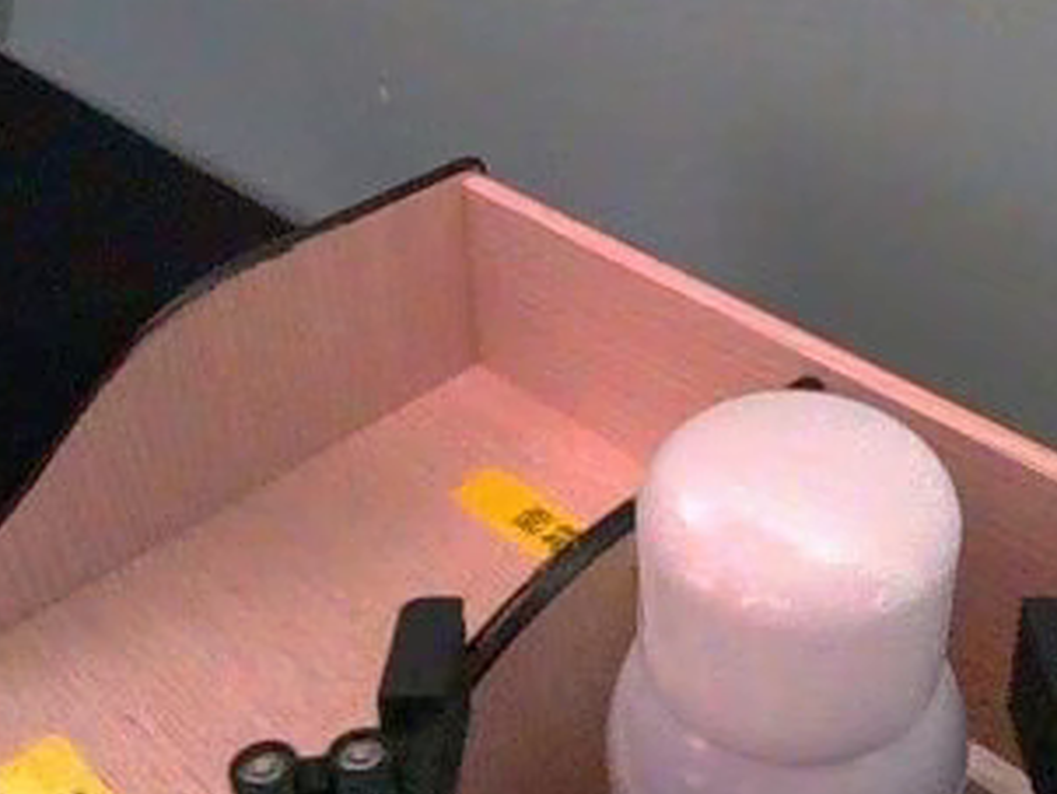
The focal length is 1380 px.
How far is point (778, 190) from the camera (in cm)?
38.9
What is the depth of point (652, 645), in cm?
15.5
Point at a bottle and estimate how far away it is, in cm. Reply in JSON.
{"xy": [782, 715], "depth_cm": 14.4}
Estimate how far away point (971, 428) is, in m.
0.244
